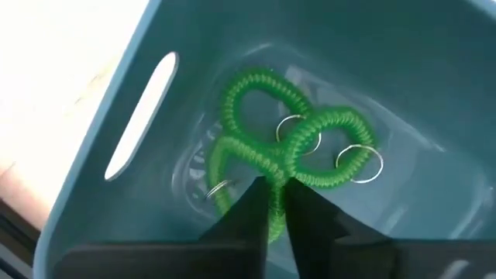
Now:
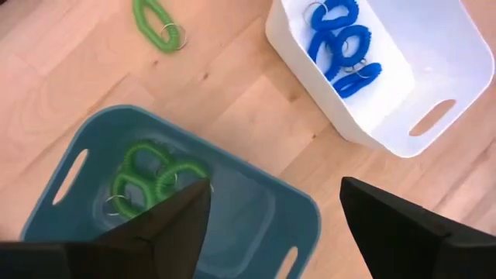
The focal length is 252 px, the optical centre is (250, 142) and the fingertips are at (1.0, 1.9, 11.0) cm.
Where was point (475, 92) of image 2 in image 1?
out of view
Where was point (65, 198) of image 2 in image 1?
[130, 163]
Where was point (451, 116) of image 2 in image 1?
out of view
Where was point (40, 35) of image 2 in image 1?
out of view
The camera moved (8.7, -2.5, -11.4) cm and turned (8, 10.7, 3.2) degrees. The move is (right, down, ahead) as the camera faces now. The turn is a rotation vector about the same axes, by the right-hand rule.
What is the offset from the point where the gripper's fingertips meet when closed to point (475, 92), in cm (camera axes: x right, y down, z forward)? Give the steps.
In image 1: out of view, so can't triangulate
Estimated depth ≈ 23.7 cm
Right of the camera ≈ 21.5 cm
Down from the camera ≈ -4.7 cm
Offset = (right, down, depth) - fingertips = (21.5, -4.7, 23.7) - (1.0, 1.9, 11.0) = (20.5, -6.6, 12.7) cm
Between the fingers? no
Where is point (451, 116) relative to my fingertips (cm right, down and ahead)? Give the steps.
In image 1: out of view, so can't triangulate
Estimated depth ≈ 23.3 cm
Right of the camera ≈ 18.9 cm
Down from the camera ≈ -2.4 cm
Offset = (right, down, depth) - fingertips = (18.9, -2.4, 23.3) - (1.0, 1.9, 11.0) = (17.9, -4.3, 12.3) cm
Between the fingers? no
